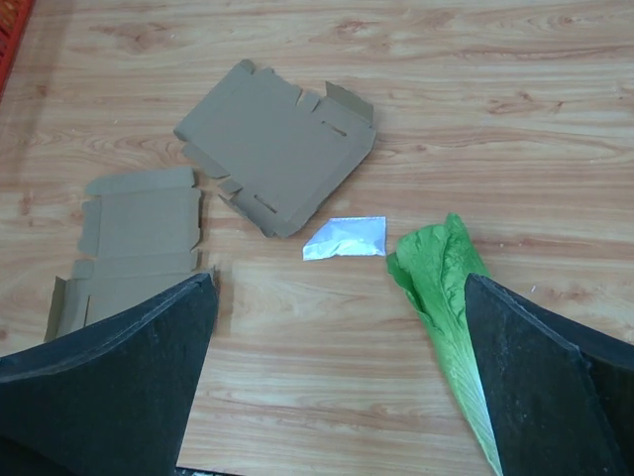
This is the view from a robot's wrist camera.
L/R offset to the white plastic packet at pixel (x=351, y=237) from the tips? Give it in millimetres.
18 mm to the right.
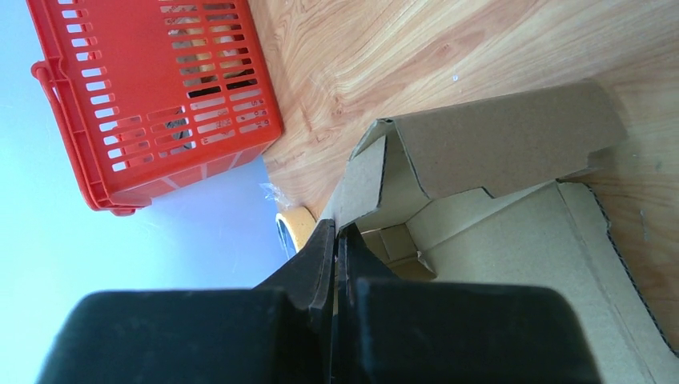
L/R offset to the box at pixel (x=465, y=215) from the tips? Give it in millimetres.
75 mm to the right.
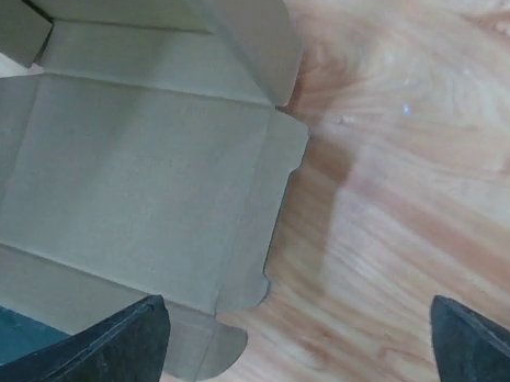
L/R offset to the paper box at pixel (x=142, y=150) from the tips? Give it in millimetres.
58 mm to the left.
